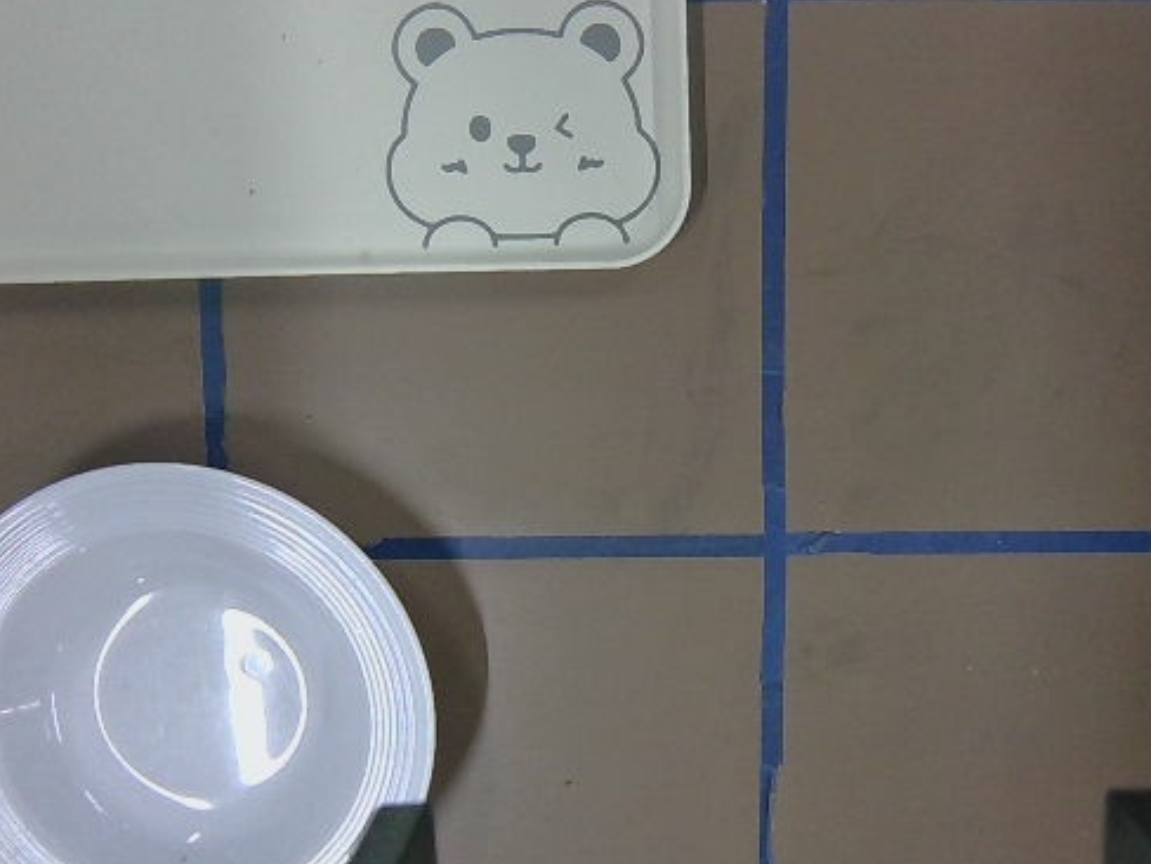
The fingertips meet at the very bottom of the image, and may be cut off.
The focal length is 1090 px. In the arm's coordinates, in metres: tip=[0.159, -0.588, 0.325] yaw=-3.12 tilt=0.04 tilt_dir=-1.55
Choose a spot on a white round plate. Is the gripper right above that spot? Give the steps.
White round plate: pixel (175, 683)
Going straight down, the gripper lands at: (712, 520)
Gap right in the image ≈ -0.239 m
Gap up in the image ≈ -0.068 m
Image right, in the arm's axes = (cos(yaw), sin(yaw)) = (cos(-3.12), sin(-3.12)) = (-1.000, -0.022)
Image up, in the arm's axes = (-sin(yaw), cos(yaw)) = (0.022, -1.000)
Move = gap right × image right + gap up × image up = -0.239 × (-1.000, -0.022) + (-0.068) × (0.022, -1.000) = (0.238, 0.073) m
Goal = tip + move = (0.159, -0.588) + (0.238, 0.073) = (0.397, -0.515) m
Length of the move = √(0.238² + 0.073²) = 0.249 m
Lined up (within 0.02 m)? 0.249 ≥ 0.02, so no
